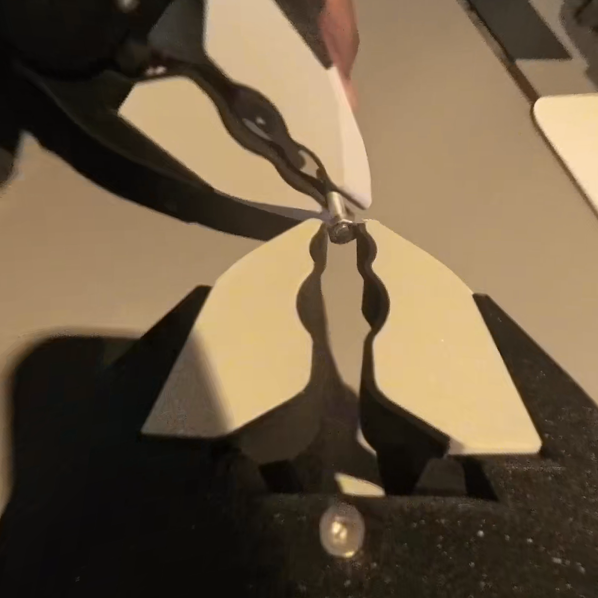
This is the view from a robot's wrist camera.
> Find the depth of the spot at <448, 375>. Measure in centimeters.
7.3 centimeters
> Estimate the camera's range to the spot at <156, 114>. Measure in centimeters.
13.6 centimeters
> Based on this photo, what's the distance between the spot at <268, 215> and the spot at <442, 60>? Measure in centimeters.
21.6 centimeters
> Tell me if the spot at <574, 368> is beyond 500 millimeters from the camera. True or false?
false
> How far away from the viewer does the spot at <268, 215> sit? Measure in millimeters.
201 millimeters
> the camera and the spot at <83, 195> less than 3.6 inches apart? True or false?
false
